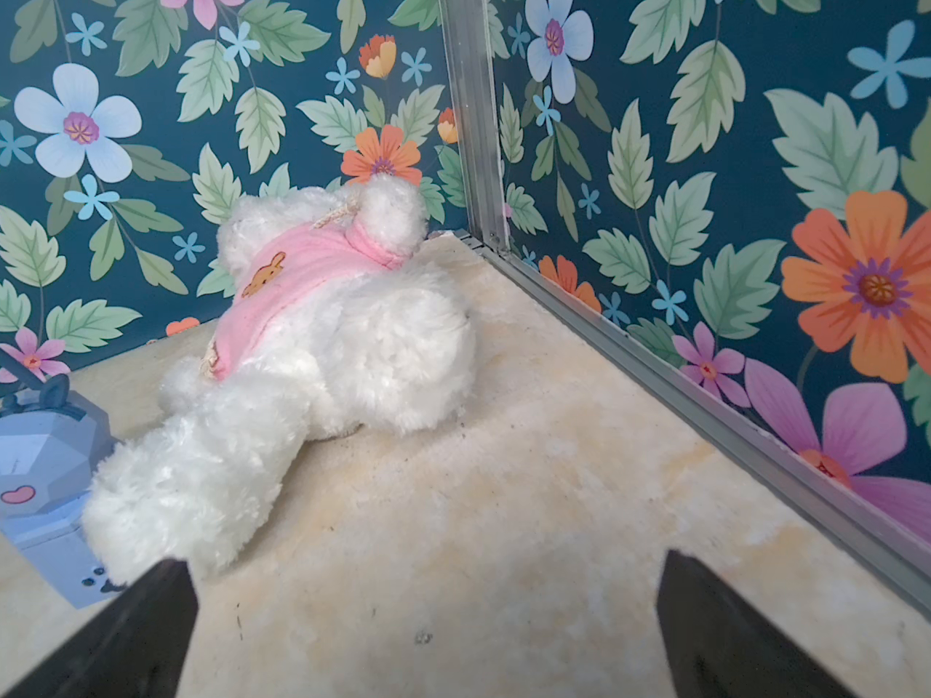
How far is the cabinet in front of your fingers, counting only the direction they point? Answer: I'd need a view that shows the cabinet, and this one doesn't.
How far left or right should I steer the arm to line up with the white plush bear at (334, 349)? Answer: Left 3.1 cm.
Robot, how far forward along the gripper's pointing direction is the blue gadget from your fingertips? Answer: Approx. 10.4 cm.
